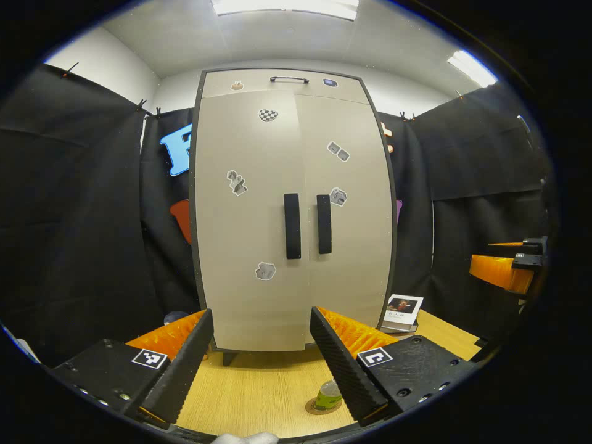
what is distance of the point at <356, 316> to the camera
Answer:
about 484 millimeters
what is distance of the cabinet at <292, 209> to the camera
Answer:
about 406 millimeters
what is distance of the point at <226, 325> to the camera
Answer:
about 408 millimeters
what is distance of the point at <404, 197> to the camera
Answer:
about 1055 millimeters
